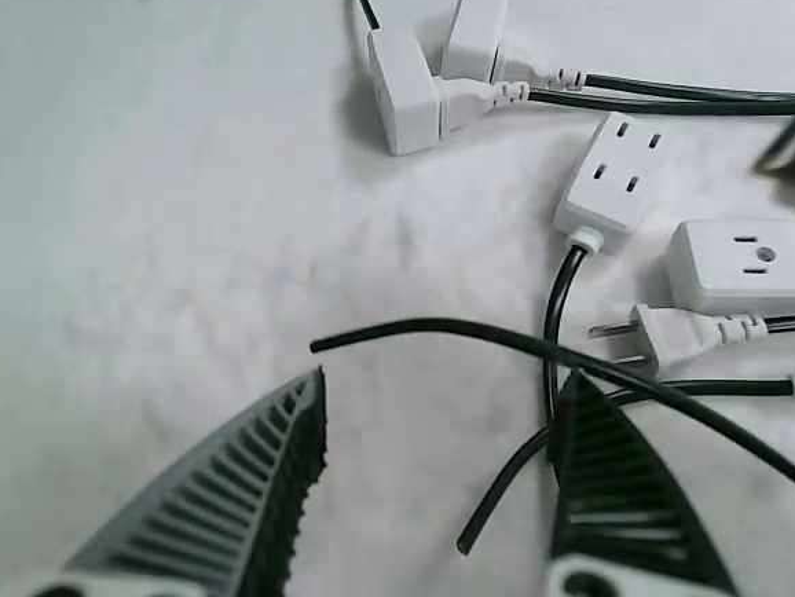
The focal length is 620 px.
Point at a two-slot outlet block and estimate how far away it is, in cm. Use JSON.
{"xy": [616, 175], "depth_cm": 22.2}
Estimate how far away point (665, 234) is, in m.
0.231
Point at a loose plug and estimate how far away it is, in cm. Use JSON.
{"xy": [677, 339], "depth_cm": 19.8}
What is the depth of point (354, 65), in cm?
29.2
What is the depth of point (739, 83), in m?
0.261
